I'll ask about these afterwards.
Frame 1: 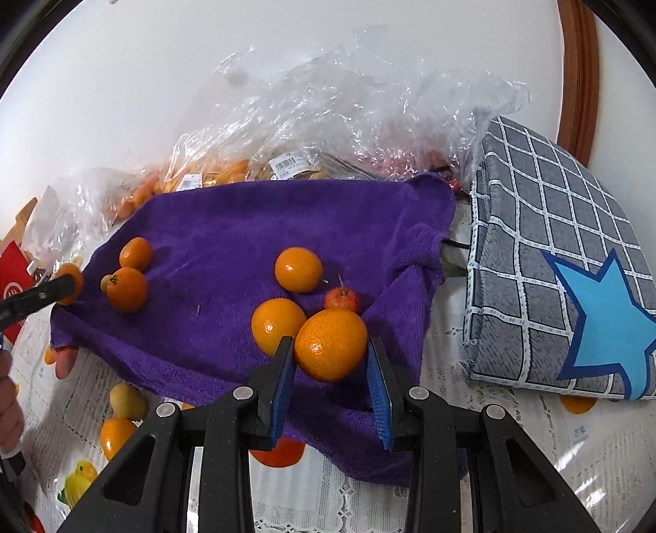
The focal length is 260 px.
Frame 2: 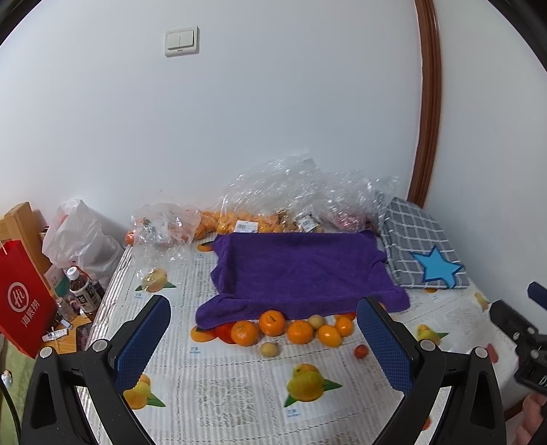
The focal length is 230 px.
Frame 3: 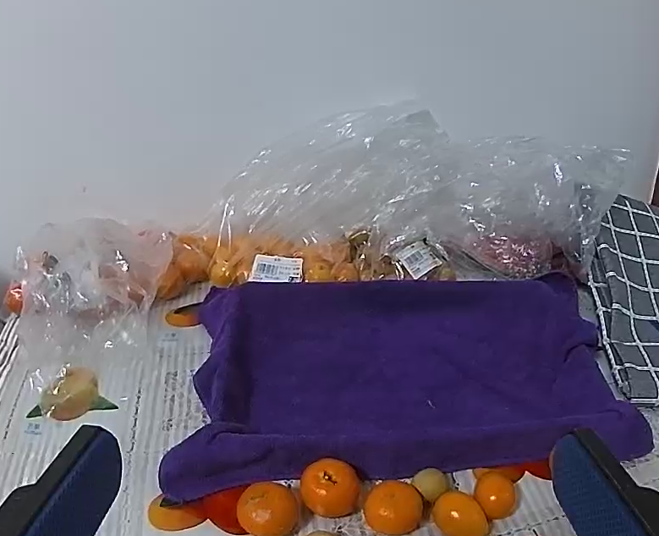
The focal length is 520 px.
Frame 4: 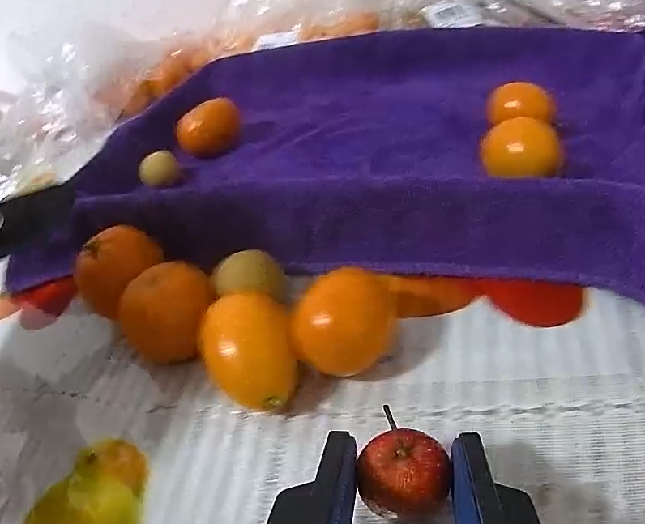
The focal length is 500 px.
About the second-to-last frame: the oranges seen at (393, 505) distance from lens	0.321 meters
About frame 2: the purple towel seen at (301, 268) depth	0.471 meters
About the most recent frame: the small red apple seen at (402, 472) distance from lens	0.098 meters
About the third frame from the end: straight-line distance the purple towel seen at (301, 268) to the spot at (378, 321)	0.387 meters
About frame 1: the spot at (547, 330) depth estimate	0.117 meters
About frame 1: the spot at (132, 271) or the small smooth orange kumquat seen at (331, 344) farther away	the spot at (132, 271)
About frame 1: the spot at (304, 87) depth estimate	0.293 meters
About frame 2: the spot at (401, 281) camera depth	0.417 meters
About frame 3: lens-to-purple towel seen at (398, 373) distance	0.470 meters
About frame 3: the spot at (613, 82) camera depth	0.659 meters
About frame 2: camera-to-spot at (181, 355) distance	0.276 meters
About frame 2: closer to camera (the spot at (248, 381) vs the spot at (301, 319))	the spot at (248, 381)
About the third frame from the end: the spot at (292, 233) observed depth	0.534 meters
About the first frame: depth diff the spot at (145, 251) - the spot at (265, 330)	0.087 meters
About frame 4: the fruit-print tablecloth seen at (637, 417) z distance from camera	0.118 meters
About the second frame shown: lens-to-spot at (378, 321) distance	0.088 meters
